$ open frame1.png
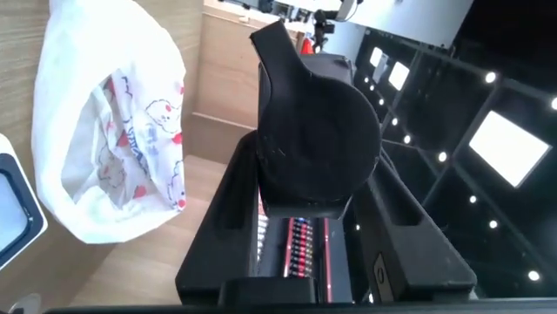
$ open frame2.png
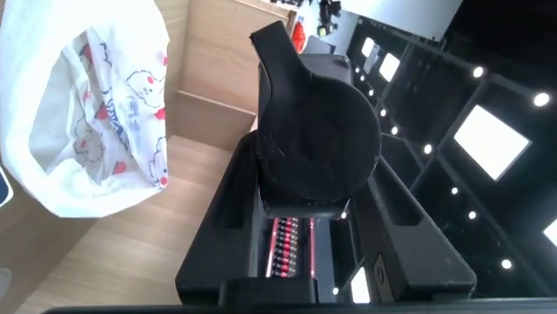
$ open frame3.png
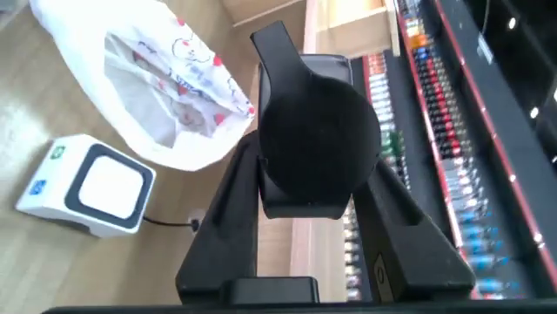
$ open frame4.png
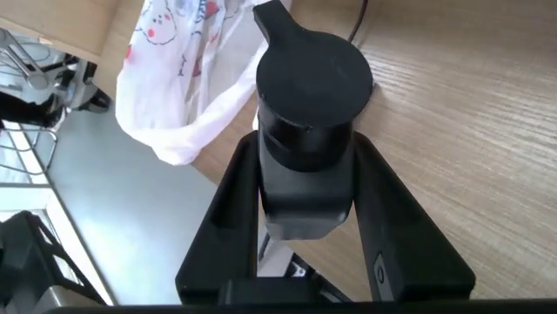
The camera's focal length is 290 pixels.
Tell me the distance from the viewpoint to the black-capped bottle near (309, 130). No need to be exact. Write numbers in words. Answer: seventy-four millimetres
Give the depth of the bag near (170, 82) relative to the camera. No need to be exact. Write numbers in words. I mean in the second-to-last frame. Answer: five hundred forty millimetres
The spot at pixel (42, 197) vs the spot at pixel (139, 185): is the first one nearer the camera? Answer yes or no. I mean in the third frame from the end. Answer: yes
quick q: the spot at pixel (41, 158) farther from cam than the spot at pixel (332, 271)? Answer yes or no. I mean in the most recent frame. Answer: yes
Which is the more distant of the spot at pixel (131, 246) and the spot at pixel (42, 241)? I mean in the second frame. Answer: the spot at pixel (131, 246)
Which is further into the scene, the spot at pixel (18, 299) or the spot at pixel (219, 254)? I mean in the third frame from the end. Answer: the spot at pixel (18, 299)
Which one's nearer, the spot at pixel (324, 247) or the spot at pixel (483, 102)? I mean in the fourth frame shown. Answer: the spot at pixel (483, 102)
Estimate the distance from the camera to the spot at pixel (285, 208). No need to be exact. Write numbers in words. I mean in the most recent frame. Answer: one hundred three millimetres
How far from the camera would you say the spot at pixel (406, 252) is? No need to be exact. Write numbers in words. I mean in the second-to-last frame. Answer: seventy-one millimetres
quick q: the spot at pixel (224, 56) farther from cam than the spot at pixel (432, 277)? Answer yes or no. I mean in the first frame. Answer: yes
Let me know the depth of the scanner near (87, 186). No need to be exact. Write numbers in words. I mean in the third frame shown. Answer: three hundred twenty-six millimetres
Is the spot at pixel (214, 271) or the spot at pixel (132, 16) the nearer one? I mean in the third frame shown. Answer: the spot at pixel (214, 271)
